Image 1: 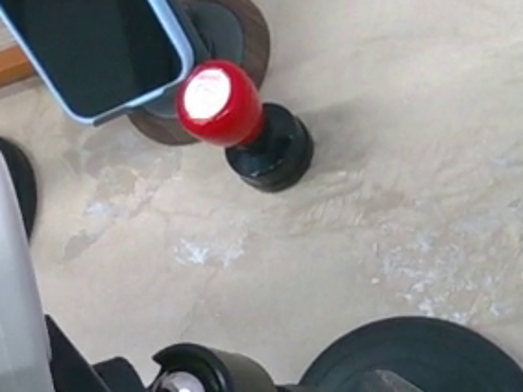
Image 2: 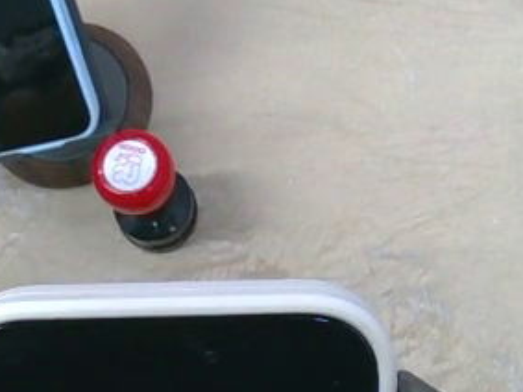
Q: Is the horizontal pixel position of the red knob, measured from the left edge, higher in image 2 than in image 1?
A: No
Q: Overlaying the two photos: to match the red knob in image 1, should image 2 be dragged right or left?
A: Right
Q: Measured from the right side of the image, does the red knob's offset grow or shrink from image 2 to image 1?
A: Shrink
